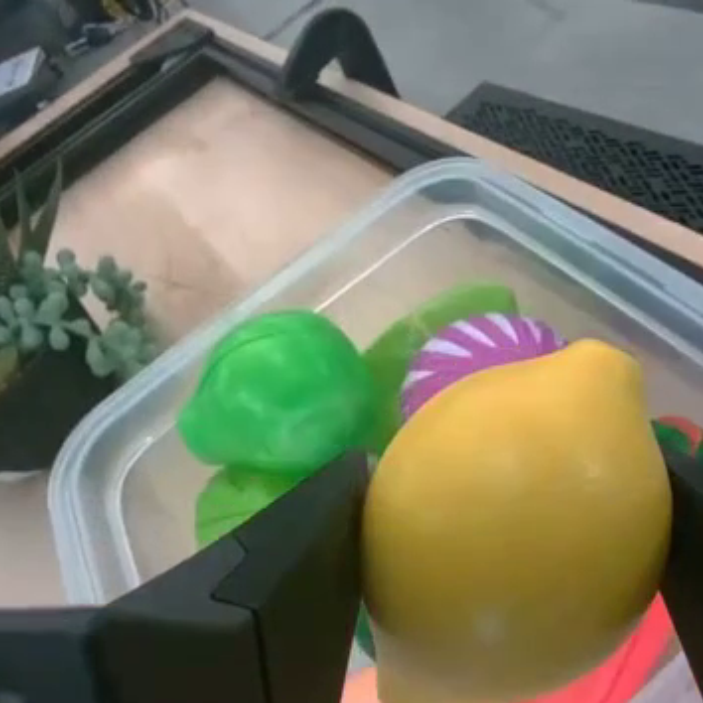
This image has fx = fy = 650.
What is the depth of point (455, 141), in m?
0.328
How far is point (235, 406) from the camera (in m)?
0.184
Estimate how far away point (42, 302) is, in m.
0.267
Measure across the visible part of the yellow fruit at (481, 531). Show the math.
Actual span ≈ 4.0 cm
Endpoints: (364, 549), (669, 504)
Span in pixels = √((669 - 364)² + (549 - 504)²) = 308 px
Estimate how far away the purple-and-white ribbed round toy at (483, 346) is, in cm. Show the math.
Actual span ≈ 4.0 cm
Endpoints: (403, 383), (538, 321)
Span in pixels = √((538 - 403)² + (383 - 321)²) = 149 px
Distance = focal length · actual span / span in pixels = 650 · 4.0 / 149 = 17.4 cm
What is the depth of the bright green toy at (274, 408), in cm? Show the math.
Actual span ≈ 4.5 cm
Endpoints: (274, 314), (274, 473)
Span in pixels = 473 - 314 = 159 px
Distance = focal length · actual span / span in pixels = 650 · 4.5 / 159 = 18.4 cm
